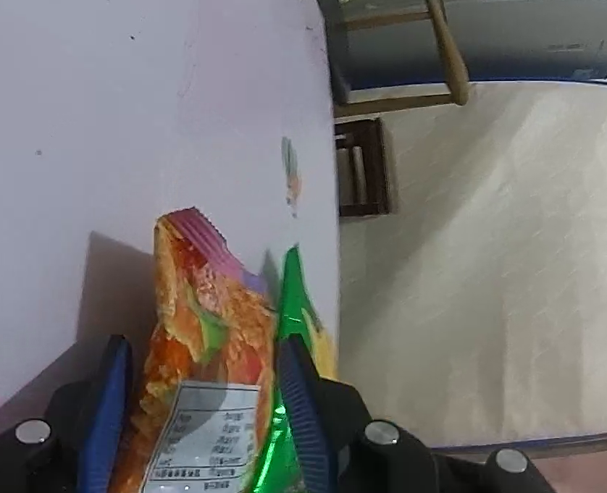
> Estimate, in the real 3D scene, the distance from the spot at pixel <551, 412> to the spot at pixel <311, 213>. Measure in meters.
1.543 m
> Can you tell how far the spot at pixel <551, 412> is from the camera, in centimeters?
139.9 cm
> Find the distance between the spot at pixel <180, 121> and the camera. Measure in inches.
6.9 in
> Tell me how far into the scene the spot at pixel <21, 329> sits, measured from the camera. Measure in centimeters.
9.2 cm
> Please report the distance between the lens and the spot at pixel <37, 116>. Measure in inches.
3.9 in
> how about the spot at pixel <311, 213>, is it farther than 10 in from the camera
Yes
